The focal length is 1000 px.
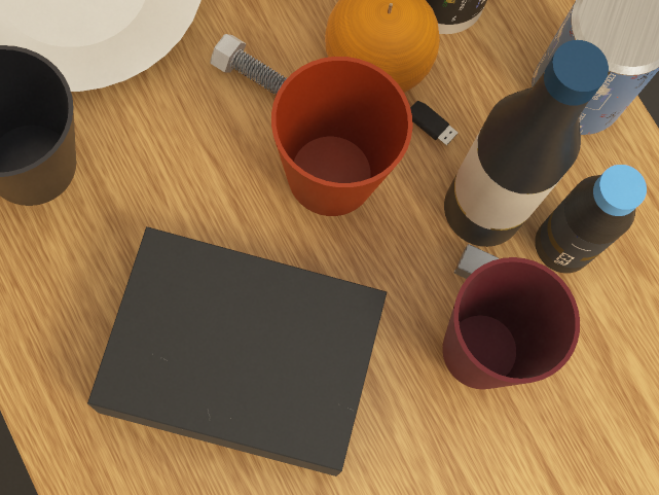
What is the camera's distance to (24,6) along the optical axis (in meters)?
0.758

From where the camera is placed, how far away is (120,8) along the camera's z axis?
0.763 m

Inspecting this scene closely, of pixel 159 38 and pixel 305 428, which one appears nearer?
pixel 305 428

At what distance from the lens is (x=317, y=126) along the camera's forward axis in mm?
728

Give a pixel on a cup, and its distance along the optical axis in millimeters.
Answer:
(339, 132), 740 millimeters

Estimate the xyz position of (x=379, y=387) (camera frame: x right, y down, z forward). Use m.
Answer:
(0.035, 0.098, 0.699)

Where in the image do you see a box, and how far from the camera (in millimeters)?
[239, 352], 650 millimeters

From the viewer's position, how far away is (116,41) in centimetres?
75.2

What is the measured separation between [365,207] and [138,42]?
8.21 inches

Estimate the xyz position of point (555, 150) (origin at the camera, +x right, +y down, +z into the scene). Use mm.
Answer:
(132, -56, 582)

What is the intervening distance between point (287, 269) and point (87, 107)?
0.670 feet

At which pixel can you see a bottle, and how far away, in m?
(524, 148), 0.584 m

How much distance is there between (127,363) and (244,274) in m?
0.095

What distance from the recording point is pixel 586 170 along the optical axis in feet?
2.487

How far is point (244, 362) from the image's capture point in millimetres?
649

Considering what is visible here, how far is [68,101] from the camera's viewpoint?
64.3 centimetres

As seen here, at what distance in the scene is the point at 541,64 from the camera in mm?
746

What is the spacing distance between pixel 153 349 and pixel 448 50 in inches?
12.91
